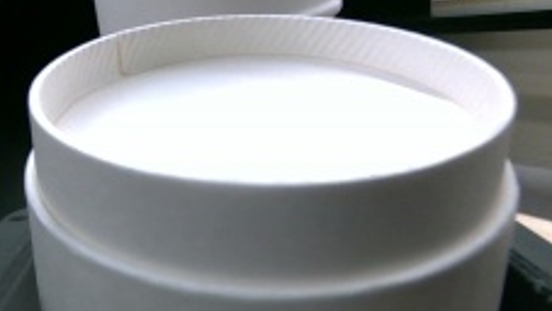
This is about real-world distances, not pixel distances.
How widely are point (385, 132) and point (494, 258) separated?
2.2cm

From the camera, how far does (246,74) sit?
96 mm

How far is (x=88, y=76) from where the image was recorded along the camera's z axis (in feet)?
0.281

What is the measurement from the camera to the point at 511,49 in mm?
1603

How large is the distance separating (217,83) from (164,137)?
0.021m

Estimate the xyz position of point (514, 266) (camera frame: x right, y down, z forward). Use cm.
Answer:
(3.5, 1.7, 8.3)

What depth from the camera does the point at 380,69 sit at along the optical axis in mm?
98

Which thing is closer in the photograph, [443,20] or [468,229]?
[468,229]

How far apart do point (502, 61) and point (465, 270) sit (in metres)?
1.709

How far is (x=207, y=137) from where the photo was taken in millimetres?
75

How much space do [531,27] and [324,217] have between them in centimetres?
122.7

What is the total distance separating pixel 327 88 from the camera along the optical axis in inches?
3.58

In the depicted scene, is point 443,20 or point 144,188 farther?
point 443,20

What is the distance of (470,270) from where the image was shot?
0.064 metres

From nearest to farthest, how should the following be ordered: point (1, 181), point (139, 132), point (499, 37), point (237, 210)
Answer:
1. point (237, 210)
2. point (139, 132)
3. point (1, 181)
4. point (499, 37)

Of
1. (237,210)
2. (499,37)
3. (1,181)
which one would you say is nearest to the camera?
(237,210)

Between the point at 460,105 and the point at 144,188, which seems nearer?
the point at 144,188

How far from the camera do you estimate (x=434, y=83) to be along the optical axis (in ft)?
0.294

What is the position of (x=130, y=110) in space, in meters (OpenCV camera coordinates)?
(-0.023, -0.007, 0.082)

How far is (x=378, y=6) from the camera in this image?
4.572 ft

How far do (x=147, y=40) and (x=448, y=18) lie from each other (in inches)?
50.74

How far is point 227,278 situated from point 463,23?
1.311 metres

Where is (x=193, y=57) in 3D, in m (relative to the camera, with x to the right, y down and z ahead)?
(-0.017, -0.019, 0.105)
